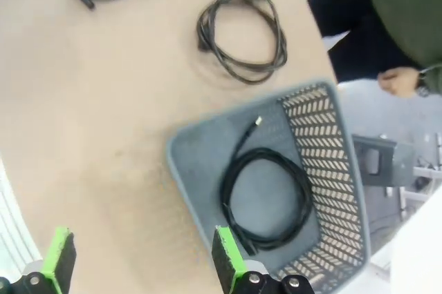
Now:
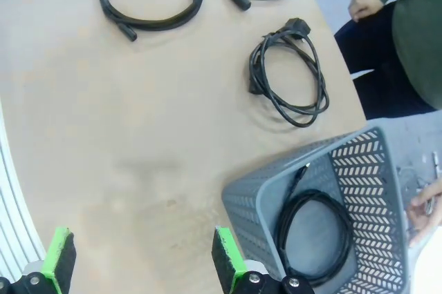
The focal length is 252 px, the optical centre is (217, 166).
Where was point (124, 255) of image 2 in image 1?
[98, 209]
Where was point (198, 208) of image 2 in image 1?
[157, 166]
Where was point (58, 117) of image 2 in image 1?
[40, 100]
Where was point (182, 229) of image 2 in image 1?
[145, 185]
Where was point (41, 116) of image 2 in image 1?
[27, 100]
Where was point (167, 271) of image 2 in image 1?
[135, 222]
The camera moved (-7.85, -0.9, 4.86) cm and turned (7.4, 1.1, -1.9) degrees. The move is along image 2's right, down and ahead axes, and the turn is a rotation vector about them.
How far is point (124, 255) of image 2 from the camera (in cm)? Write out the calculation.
Same point in image 1: (98, 209)
Lens distortion: too large to triangulate
Depth by eye ≈ 32.1 cm
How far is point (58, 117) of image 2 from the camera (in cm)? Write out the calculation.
Same point in image 1: (40, 100)
Lens distortion: too large to triangulate
Depth by eye ≈ 28.9 cm
